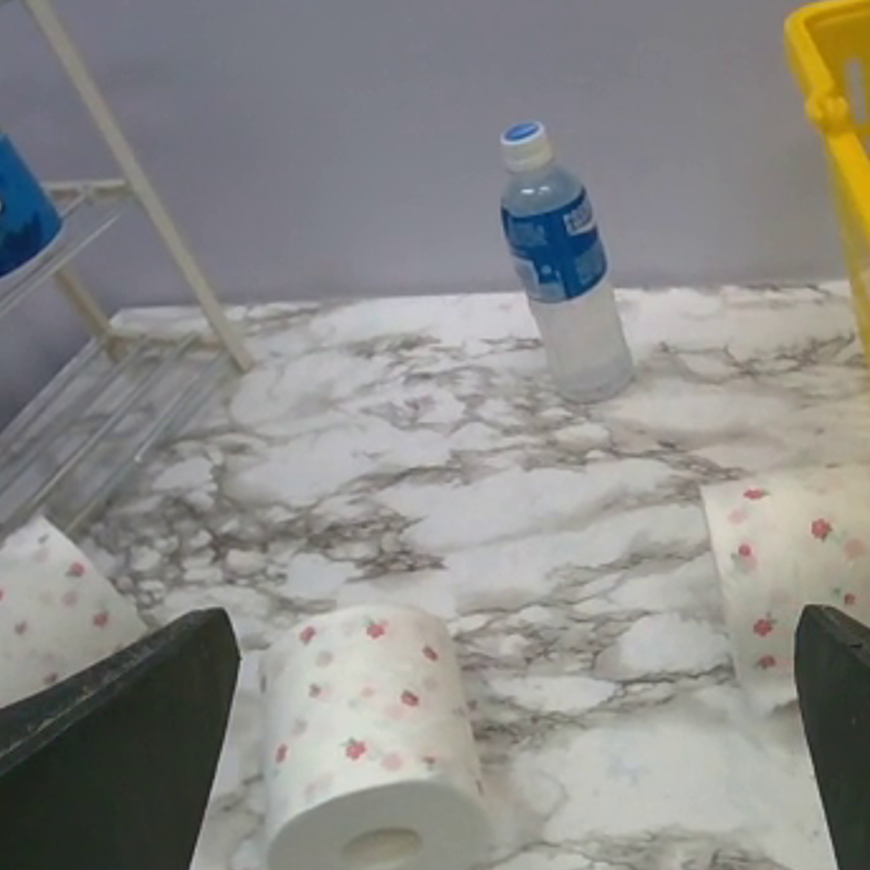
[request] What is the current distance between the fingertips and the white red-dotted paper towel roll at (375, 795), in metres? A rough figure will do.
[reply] Approx. 0.33 m
